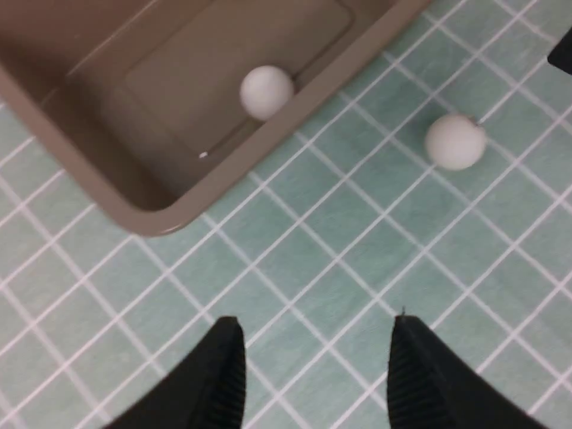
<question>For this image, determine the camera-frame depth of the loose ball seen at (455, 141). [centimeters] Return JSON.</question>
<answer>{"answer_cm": 35.5}</answer>
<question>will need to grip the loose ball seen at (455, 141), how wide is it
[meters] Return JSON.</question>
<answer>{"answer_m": 0.039}</answer>
